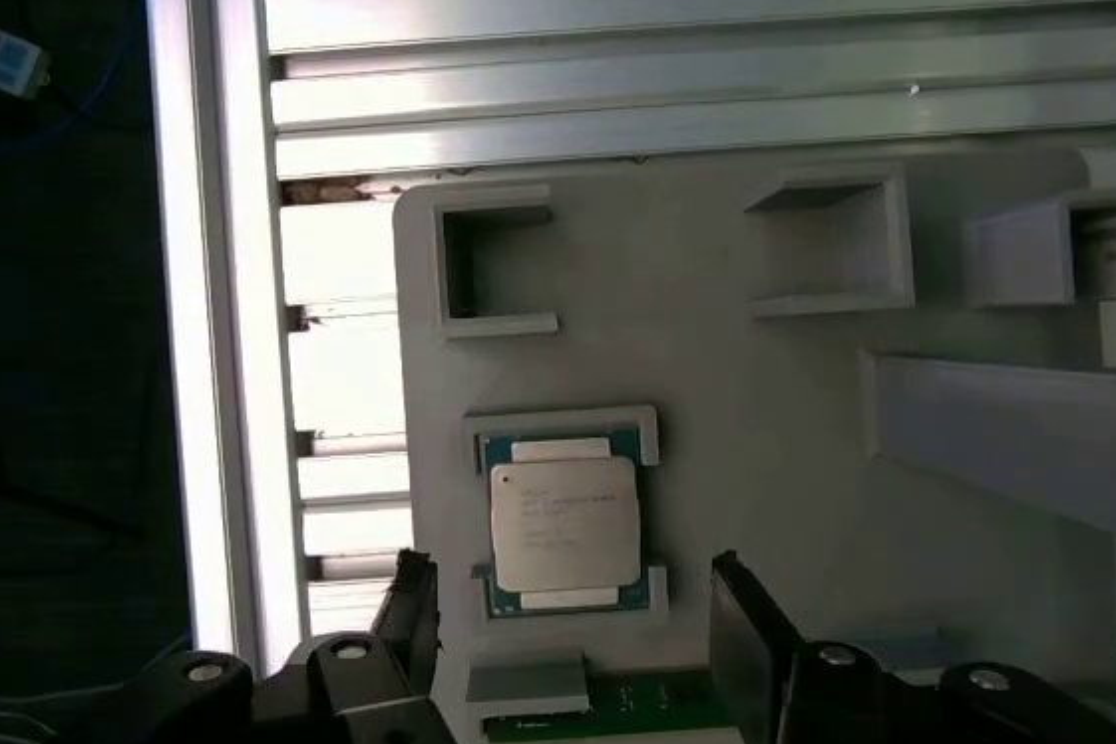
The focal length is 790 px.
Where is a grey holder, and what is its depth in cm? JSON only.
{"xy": [836, 219], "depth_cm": 23.9}
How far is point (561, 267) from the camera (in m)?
0.243
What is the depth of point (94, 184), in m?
1.074
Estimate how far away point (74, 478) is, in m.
1.081
